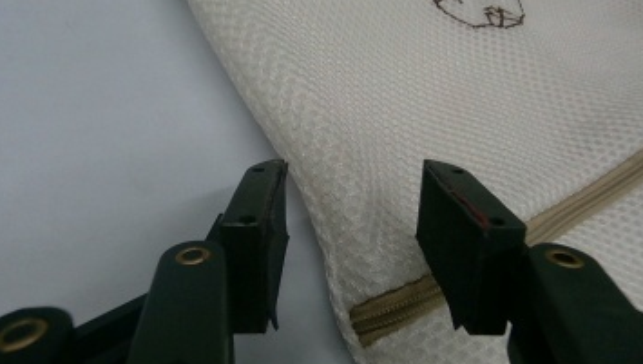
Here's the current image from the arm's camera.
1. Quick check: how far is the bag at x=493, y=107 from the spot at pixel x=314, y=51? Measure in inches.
3.2 in
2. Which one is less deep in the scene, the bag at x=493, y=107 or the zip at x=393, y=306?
the zip
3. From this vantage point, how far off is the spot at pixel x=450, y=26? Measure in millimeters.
188 mm
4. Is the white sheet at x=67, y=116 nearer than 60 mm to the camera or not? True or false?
false
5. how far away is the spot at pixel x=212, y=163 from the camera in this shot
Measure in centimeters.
12.1 cm
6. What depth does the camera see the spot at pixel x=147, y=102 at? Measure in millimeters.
125 mm
